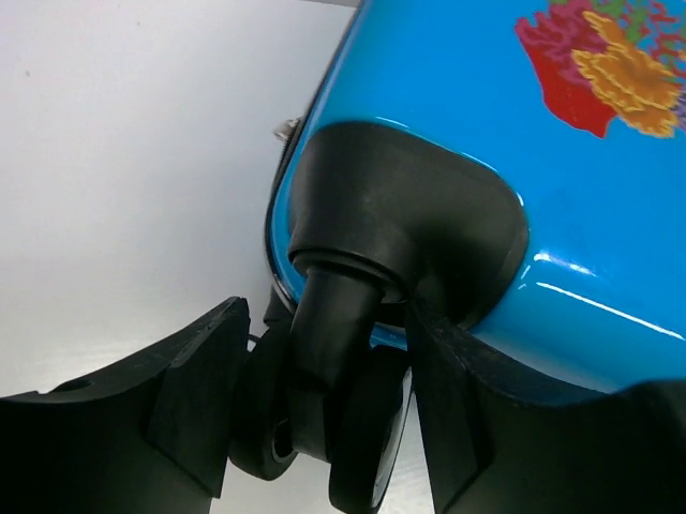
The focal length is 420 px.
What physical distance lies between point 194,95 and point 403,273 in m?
0.298

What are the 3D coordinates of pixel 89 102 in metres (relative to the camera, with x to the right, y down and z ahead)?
(-0.198, -0.110, 0.319)

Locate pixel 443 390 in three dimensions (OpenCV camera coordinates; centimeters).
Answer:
(2.4, 3.6, 10.7)

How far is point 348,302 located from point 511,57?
3.92 inches

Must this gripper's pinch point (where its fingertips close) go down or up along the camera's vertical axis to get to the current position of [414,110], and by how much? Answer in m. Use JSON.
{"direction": "up", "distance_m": 0.060}

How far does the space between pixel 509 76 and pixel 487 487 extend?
12.4cm

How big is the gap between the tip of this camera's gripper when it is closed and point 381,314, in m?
0.018

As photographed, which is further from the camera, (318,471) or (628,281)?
(318,471)

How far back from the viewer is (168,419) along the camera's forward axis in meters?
0.085

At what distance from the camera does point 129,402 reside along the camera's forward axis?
2.78 inches

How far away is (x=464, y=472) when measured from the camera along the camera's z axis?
0.290 feet

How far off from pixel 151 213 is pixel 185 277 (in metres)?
0.054

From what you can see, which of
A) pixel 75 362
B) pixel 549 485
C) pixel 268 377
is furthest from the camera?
pixel 75 362

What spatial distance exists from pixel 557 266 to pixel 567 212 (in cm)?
1.8

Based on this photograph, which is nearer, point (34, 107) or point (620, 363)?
point (620, 363)

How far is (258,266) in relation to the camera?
12.59 inches

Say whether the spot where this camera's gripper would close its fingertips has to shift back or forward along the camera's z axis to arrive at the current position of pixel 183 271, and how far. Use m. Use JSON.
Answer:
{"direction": "forward", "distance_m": 0.155}

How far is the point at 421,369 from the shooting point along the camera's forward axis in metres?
0.125

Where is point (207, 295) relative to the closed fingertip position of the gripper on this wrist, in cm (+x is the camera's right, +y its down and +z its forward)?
(-9.8, 1.8, 15.5)

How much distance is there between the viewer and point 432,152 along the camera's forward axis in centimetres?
13.2

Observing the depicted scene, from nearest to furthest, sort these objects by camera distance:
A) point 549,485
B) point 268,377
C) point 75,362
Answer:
point 549,485
point 268,377
point 75,362

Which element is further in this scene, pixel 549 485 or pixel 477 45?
pixel 477 45

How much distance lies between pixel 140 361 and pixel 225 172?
26.4 cm

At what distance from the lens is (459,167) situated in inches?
5.19

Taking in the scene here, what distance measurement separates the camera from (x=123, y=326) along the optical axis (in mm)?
281

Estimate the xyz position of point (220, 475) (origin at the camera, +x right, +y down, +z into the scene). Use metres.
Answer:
(-0.038, 0.067, 0.121)

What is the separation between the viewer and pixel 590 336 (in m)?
0.128
